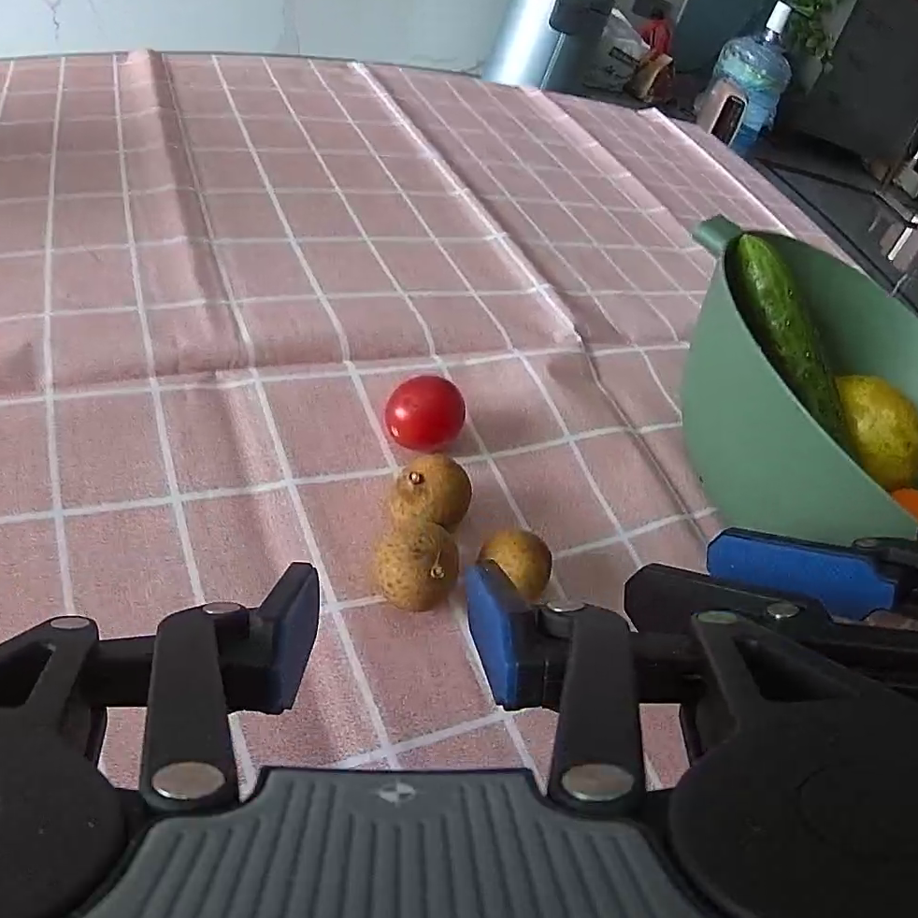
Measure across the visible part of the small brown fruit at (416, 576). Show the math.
True size ≈ 2.7 cm
Endpoints: (416, 521), (416, 611)
Apparent size = 611 − 521 = 90 px
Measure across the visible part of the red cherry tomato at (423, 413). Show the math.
True size ≈ 2.9 cm
Endpoints: (384, 413), (465, 413)
Apparent size = 465 − 384 = 81 px
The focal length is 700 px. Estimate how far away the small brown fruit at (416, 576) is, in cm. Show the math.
Depth = focal length × true size ÷ apparent size = 700 × 2.7 ÷ 90 = 21.0 cm
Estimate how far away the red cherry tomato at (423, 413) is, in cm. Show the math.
Depth = focal length × true size ÷ apparent size = 700 × 2.9 ÷ 81 = 25.1 cm
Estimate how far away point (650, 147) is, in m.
0.59
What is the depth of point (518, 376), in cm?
30.0
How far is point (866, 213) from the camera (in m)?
2.36
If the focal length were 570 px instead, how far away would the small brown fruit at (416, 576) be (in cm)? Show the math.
Depth = focal length × true size ÷ apparent size = 570 × 2.7 ÷ 90 = 17.1 cm
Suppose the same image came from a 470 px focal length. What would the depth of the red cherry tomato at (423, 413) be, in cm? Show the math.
Depth = focal length × true size ÷ apparent size = 470 × 2.9 ÷ 81 = 16.8 cm
